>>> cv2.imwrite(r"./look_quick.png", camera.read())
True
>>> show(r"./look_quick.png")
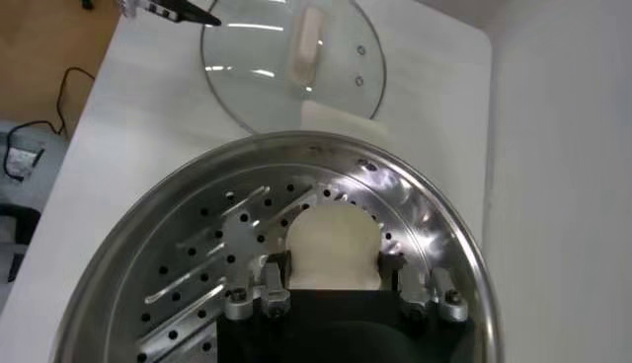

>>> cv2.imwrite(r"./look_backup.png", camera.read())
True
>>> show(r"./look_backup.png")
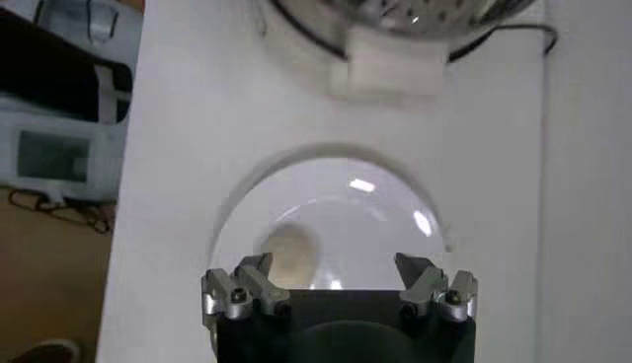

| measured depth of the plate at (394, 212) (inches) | 17.4 |
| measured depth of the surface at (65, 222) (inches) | 38.4 |
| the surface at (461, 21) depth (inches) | 9.9 |
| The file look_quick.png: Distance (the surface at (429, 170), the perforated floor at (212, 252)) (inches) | 14.5 |
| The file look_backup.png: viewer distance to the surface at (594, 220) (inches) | 16.5 |
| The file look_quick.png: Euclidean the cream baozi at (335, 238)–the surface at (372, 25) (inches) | 17.4 |
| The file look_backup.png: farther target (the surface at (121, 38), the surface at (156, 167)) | surface at (121, 38) |
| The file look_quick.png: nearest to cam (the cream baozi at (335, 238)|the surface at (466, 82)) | cream baozi at (335, 238) |
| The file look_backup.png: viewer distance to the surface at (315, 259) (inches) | 16.8 |
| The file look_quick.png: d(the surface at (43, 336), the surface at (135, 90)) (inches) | 11.8 |
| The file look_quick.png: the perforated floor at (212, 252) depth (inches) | 10.7 |
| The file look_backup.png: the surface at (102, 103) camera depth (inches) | 33.8 |
